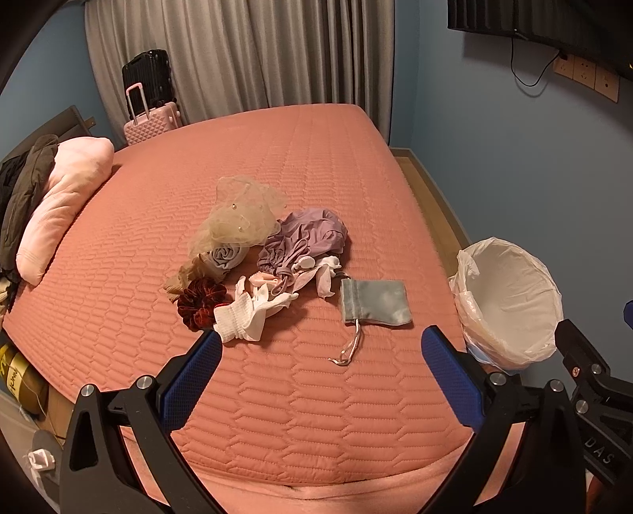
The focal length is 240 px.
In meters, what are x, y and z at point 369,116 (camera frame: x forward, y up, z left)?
(1.506, 1.016, -0.347)

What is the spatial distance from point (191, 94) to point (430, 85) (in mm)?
1661

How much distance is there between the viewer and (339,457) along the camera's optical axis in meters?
0.200

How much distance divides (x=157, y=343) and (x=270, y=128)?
2.818ft

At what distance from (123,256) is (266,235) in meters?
0.384

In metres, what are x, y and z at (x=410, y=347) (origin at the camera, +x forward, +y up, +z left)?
(0.287, -0.117, -0.117)

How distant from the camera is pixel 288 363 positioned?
280 millimetres

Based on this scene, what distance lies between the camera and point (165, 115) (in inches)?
47.74

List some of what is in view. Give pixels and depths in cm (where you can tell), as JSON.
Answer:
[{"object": "bed", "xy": [317, 158], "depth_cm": 63.5}, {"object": "white sock", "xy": [247, 314], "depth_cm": 29.8}, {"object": "grey drawstring pouch", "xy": [376, 303], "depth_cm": 32.3}, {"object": "beige net", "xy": [241, 214]}, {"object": "dark red scrunchie", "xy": [200, 303], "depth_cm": 32.0}]

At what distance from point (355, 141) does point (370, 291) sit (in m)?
0.572

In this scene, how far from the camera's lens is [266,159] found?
25.54 inches

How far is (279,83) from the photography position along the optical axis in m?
1.312

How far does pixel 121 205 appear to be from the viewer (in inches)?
22.98

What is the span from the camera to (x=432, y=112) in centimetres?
116.0

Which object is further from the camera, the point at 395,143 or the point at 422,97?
the point at 395,143

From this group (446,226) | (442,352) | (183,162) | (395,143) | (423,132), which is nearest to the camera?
(442,352)

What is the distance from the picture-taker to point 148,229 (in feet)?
1.564

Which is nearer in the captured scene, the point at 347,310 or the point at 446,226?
the point at 347,310
